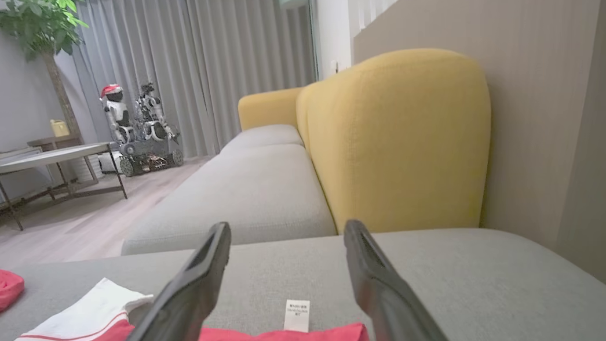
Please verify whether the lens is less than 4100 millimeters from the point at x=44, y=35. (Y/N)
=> Y
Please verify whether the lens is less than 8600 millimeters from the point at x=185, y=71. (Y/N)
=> Y
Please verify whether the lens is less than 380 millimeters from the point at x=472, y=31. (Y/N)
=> N
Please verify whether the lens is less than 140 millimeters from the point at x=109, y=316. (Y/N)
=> N
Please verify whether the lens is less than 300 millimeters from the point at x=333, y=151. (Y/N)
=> N
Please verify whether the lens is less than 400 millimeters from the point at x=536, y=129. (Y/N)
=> N
